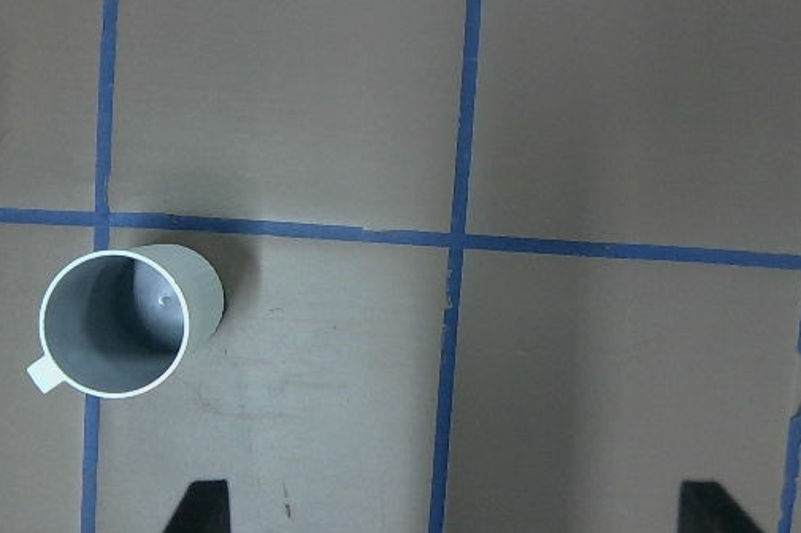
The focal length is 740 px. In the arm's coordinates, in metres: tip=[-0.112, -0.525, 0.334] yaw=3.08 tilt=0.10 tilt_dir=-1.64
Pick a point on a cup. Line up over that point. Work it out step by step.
Cup: at (124, 314)
Spot straight below the gripper: (414, 313)
Error right in the picture: about -0.197 m
Error up in the picture: about 0.002 m
Picture right, in the arm's axes = (cos(yaw), sin(yaw)) = (cos(3.08), sin(3.08)) = (-0.998, 0.062)
Picture up, in the arm's axes = (-sin(yaw), cos(yaw)) = (-0.062, -0.998)
Move = error right * picture right + error up * picture up = -0.197 * (-0.998, 0.062) + 0.002 * (-0.062, -0.998) = (0.196, -0.014) m
Target = tip + move = (-0.112, -0.525) + (0.196, -0.014) = (0.084, -0.539) m
Distance to move = sqrt(0.196^2 + (-0.014)^2) = 0.196 m
Lined up to begin with (within 0.02 m)? 0.196 >= 0.02, so no
